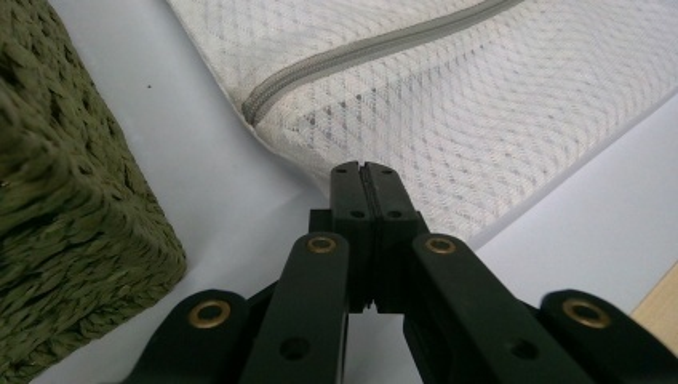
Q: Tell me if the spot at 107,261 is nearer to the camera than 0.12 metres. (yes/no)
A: Yes.
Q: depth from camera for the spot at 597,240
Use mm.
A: 133 millimetres.
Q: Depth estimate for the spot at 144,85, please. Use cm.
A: 13.8 centimetres.
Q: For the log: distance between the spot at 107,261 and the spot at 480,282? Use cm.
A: 7.7 centimetres.
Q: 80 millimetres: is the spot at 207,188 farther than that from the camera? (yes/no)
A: Yes.
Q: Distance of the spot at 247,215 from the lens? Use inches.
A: 4.7 inches.
